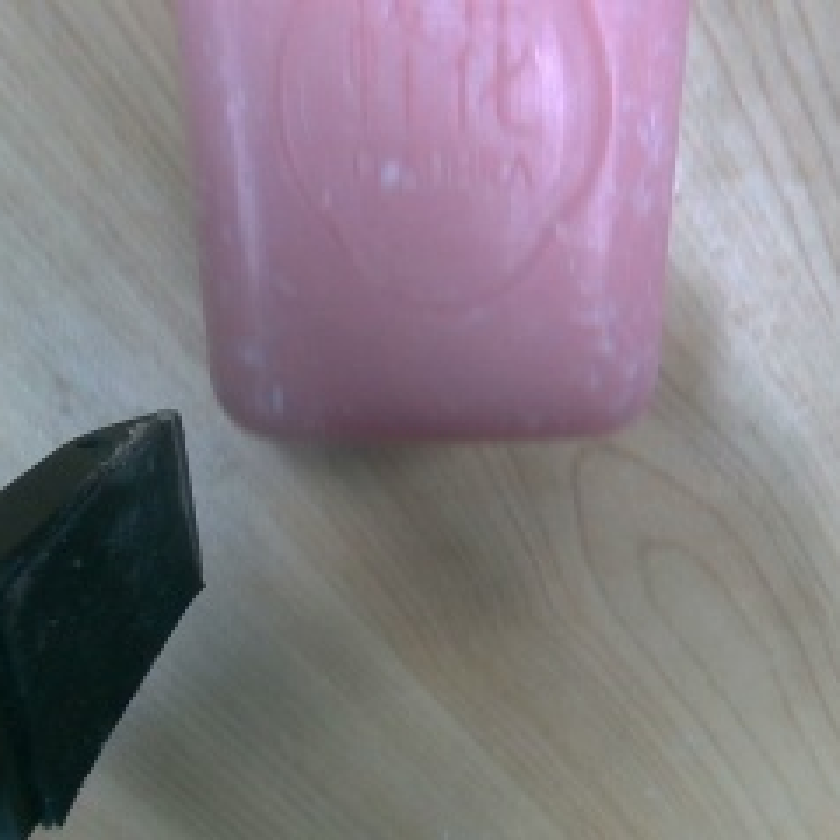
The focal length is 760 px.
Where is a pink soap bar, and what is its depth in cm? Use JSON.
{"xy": [439, 134], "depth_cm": 7.4}
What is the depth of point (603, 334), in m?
0.08
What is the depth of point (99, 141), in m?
0.10
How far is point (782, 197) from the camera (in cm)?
11.1
